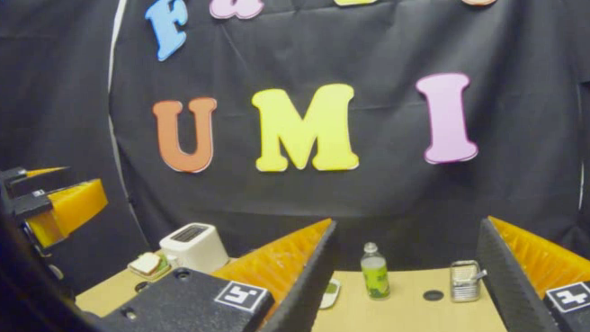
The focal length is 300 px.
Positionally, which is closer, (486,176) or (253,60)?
(486,176)

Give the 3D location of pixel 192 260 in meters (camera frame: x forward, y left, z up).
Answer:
(0.809, 0.337, -0.328)

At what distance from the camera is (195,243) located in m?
0.84

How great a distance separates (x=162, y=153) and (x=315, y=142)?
0.65 m

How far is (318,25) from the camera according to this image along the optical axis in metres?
0.87

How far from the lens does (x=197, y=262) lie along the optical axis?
0.83 metres

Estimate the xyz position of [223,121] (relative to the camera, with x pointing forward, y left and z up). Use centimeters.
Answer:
(100.6, 26.2, 16.5)

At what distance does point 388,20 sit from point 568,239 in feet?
3.70

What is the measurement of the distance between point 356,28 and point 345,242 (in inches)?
32.01

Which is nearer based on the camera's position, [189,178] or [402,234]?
[402,234]

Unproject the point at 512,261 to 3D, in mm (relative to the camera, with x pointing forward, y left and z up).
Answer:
(85, -78, -49)

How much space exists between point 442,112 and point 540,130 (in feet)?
1.12

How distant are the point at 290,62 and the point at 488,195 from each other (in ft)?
2.73

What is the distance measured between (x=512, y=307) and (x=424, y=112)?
830 millimetres

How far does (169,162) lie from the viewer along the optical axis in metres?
1.10

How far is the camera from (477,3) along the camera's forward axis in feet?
2.16

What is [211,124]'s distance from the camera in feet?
3.35

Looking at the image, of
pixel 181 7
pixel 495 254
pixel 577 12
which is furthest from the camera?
pixel 181 7

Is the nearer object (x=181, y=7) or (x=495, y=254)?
(x=495, y=254)

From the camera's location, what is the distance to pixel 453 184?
0.81 metres

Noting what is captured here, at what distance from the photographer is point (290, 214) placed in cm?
99.4

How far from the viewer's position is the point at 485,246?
4.69 inches

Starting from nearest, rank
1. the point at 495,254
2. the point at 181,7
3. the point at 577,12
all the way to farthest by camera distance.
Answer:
the point at 495,254
the point at 577,12
the point at 181,7
